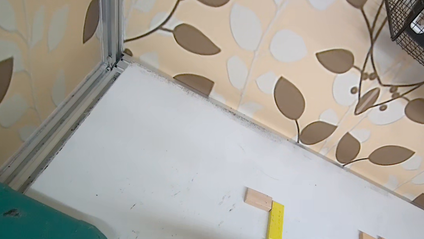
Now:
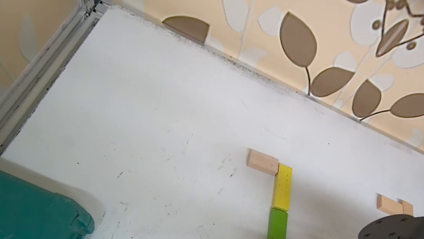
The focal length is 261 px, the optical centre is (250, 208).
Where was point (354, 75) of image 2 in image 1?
[336, 128]
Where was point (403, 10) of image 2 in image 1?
[374, 80]
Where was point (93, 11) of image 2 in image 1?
[114, 67]
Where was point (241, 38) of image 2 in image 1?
[240, 94]
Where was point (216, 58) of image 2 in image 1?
[218, 109]
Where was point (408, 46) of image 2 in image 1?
[381, 108]
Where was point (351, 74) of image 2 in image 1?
[334, 127]
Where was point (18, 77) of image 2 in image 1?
[46, 118]
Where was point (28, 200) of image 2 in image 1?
[57, 226]
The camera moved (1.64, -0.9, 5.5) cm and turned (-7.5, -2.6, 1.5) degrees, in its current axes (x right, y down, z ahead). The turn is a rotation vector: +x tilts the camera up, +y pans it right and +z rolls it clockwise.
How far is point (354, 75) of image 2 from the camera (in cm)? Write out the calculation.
Match in image 1: (336, 128)
Lens distortion: small, but non-square pixels can throw off triangulation
Estimated depth ≈ 59.3 cm
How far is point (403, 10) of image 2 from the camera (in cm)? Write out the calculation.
Match in image 1: (374, 80)
Lens distortion: small, but non-square pixels can throw off triangulation
Estimated depth ≈ 48.5 cm
